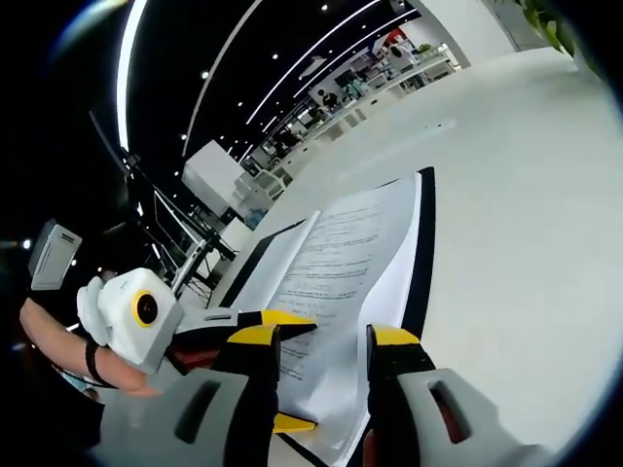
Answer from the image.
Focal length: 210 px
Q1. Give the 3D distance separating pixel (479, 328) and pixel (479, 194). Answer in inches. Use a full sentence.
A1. As the crow flies, pixel (479, 328) to pixel (479, 194) is 4.8 in.

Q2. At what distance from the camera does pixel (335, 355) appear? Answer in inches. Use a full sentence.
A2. In camera coordinates, pixel (335, 355) has a depth of 5.3 in.

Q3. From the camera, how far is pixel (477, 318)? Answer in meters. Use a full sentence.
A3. The estimated depth of pixel (477, 318) from the camera is 0.089 m.

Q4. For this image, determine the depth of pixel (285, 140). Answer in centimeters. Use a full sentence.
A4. Measured from the camera, pixel (285, 140) is 481.1 cm away.

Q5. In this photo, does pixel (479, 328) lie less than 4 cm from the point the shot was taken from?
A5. no

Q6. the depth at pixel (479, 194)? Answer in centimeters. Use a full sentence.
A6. Pixel (479, 194) is at a depth of 14.3 cm.

